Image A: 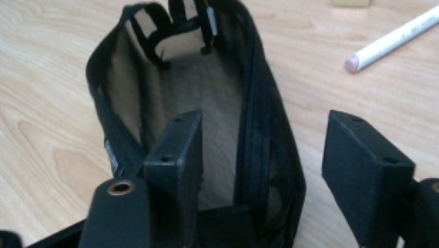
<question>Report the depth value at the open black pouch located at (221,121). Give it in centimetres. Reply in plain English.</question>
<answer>Close to 22.2 cm.</answer>
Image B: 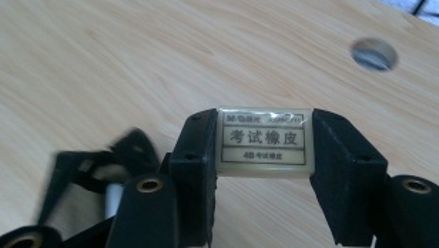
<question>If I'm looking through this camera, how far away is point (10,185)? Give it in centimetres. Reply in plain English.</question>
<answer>I'd estimate 27.1 cm.</answer>
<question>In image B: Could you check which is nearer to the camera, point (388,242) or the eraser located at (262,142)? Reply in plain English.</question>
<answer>The closer one is point (388,242).</answer>
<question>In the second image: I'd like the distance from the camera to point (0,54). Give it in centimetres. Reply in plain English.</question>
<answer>About 35.4 cm.</answer>
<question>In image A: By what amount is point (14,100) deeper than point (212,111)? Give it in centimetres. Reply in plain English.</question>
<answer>Close to 6.5 cm.</answer>
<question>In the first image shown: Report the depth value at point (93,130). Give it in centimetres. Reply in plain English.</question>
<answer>Estimated at 24.8 cm.</answer>
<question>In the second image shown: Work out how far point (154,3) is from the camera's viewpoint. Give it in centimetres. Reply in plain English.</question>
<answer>38.6 cm or so.</answer>
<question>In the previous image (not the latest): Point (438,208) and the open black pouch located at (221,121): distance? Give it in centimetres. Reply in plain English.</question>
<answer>About 16.9 cm, straight-line.</answer>
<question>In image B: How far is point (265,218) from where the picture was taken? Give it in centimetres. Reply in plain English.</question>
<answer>That's 24.3 cm.</answer>
